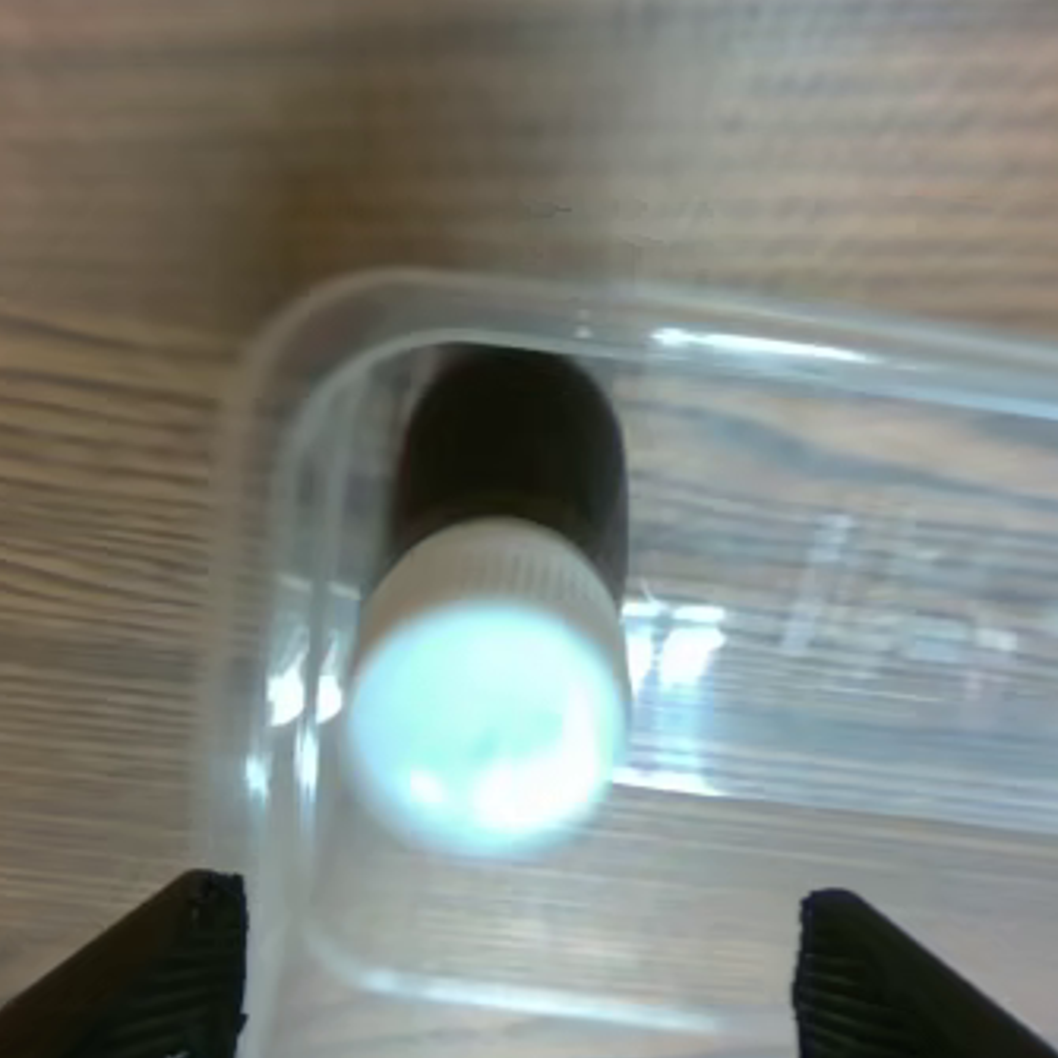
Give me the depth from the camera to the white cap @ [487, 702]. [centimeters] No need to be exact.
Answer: 10 cm
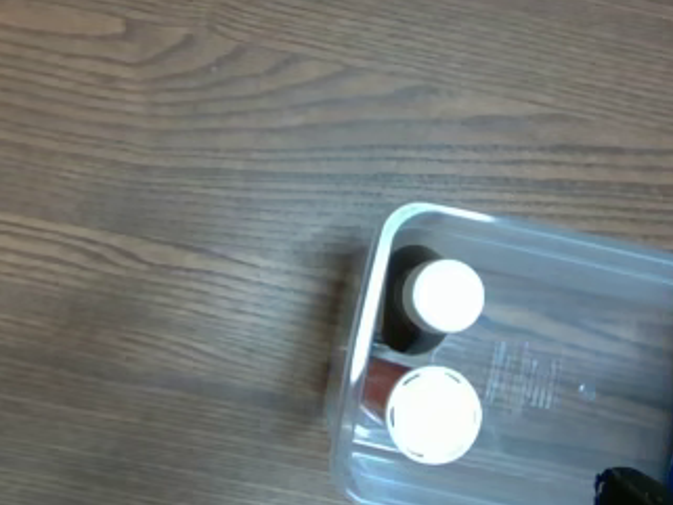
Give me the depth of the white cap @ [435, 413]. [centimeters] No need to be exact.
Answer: 24 cm
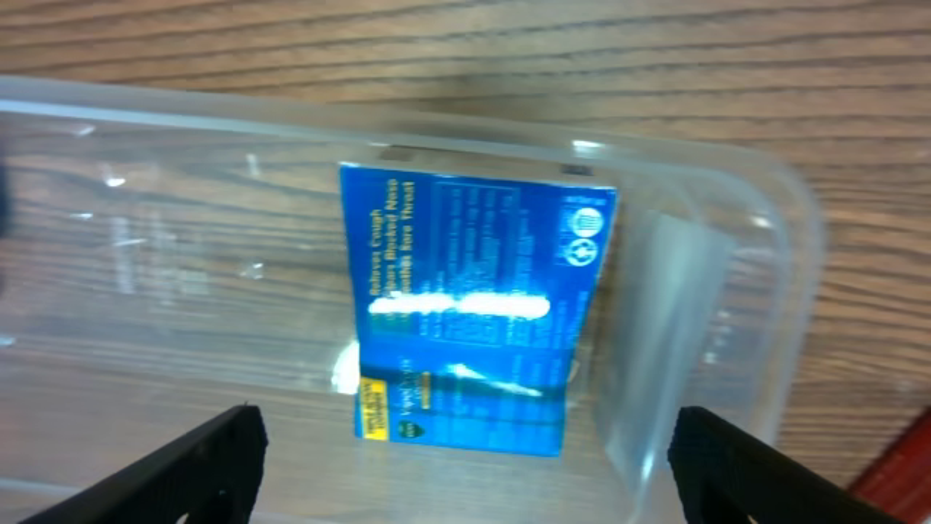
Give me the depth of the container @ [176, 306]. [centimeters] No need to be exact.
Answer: 21 cm
